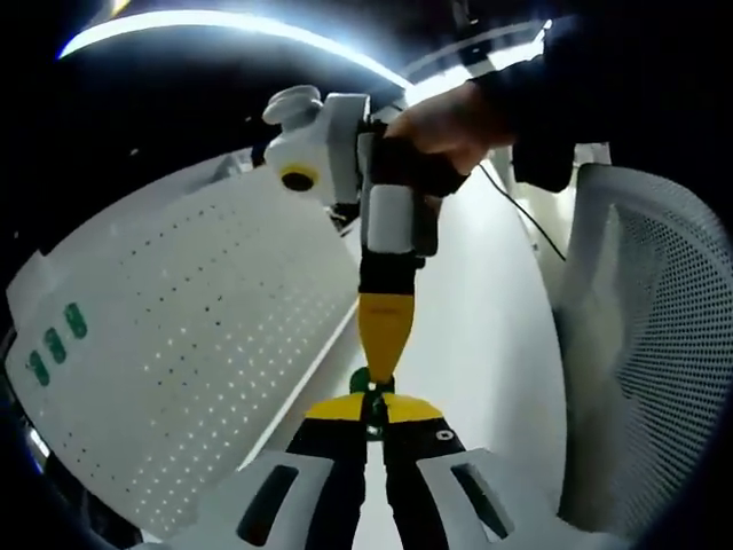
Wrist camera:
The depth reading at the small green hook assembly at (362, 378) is 0.120 m.
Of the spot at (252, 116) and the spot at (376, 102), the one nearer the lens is the spot at (252, 116).
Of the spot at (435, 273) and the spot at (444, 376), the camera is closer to the spot at (444, 376).
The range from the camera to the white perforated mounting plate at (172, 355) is 0.226 m.
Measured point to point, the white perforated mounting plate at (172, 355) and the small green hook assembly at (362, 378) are 0.278 m apart.
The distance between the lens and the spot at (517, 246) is 0.394 m.
